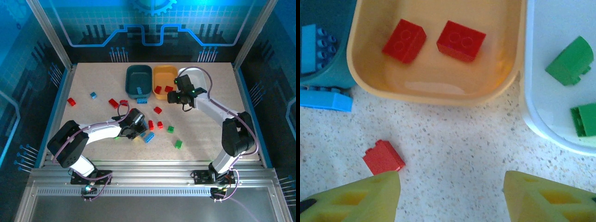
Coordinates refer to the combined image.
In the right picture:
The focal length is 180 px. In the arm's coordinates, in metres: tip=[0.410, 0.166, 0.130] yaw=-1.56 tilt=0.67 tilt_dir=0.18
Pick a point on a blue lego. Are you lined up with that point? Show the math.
Blue lego: pixel (309, 44)
Spot straight below the gripper: (464, 163)
Offset right in the image ≈ -0.185 m
Offset up in the image ≈ 0.146 m
Image right, in the arm's axes = (cos(yaw), sin(yaw)) = (cos(-1.56), sin(-1.56)) = (0.011, -1.000)
Image up, in the arm's axes = (-sin(yaw), cos(yaw)) = (1.000, 0.011)
Move = offset right × image right + offset up × image up = -0.185 × (0.011, -1.000) + 0.146 × (1.000, 0.011) = (0.144, 0.187) m
Target = tip + move = (0.410, 0.166) + (0.144, 0.187) = (0.554, 0.353) m
Distance to move = √(0.144² + 0.187²) = 0.236 m
Lined up (within 0.02 m)? 0.236 ≥ 0.02, so no
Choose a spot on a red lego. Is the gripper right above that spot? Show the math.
Red lego: pixel (383, 157)
Spot straight below the gripper: (464, 163)
Offset right in the image ≈ -0.091 m
Offset up in the image ≈ 0.007 m
Image right, in the arm's axes = (cos(yaw), sin(yaw)) = (cos(-1.56), sin(-1.56)) = (0.011, -1.000)
Image up, in the arm's axes = (-sin(yaw), cos(yaw)) = (1.000, 0.011)
Move = offset right × image right + offset up × image up = -0.091 × (0.011, -1.000) + 0.007 × (1.000, 0.011) = (0.006, 0.091) m
Target = tip + move = (0.410, 0.166) + (0.006, 0.091) = (0.416, 0.257) m
Distance to move = √(0.006² + 0.091²) = 0.091 m
Lined up (within 0.02 m)? 0.091 ≥ 0.02, so no
